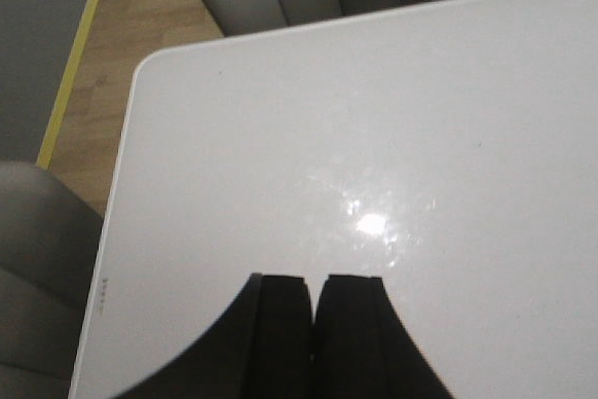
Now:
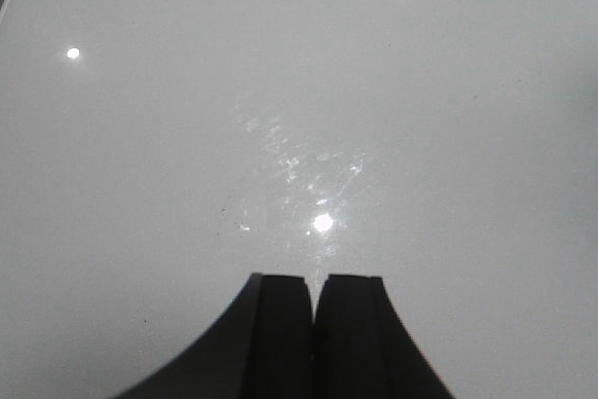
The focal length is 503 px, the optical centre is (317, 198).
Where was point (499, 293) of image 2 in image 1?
out of view
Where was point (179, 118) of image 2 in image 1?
hidden
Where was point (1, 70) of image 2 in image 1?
[121, 252]
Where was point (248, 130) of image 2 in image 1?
hidden
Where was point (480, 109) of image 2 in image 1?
[526, 331]
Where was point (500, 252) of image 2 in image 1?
out of view
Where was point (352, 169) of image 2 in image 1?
hidden
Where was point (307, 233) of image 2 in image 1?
out of view
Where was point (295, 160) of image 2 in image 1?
hidden
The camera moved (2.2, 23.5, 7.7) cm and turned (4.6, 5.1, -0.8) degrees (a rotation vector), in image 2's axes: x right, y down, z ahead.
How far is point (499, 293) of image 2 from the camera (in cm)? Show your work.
Same point in image 1: out of view, so can't triangulate
Depth ~ 31.8 cm
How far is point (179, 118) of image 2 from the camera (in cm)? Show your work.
Same point in image 1: hidden, so can't triangulate
Depth ~ 43.5 cm
